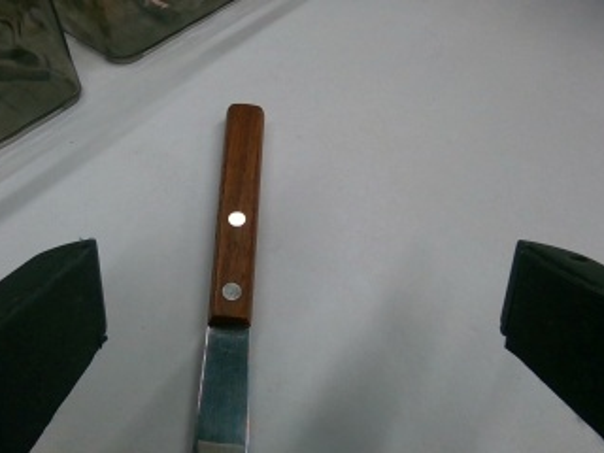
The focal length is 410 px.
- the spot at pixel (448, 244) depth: 6.4 inches.
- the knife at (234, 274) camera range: 5.1 inches.
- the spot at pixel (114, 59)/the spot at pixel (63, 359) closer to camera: The spot at pixel (63, 359).
